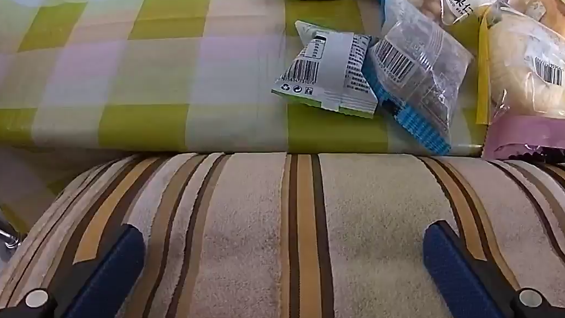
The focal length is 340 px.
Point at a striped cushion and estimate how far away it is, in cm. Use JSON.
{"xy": [283, 308], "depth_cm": 9.3}
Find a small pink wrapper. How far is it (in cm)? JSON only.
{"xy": [515, 136], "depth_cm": 17.0}
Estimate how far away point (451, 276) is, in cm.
8.6
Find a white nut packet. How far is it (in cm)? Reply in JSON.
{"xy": [326, 79], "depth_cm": 17.9}
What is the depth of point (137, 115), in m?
0.186
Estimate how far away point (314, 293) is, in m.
0.096
